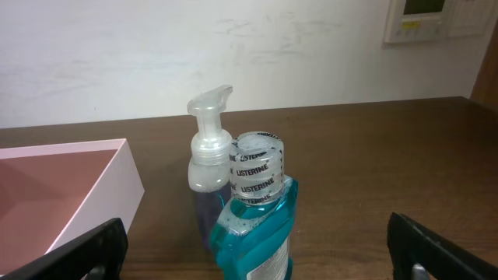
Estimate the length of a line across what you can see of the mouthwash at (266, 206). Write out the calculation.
Actual size: about 4.7 cm
Edge pixels: (225, 204), (295, 209)
Size in pixels = sqrt((295 - 225)^2 + (209 - 204)^2) = 70 px
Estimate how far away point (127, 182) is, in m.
0.325
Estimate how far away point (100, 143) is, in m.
0.339
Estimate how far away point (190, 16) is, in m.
0.519
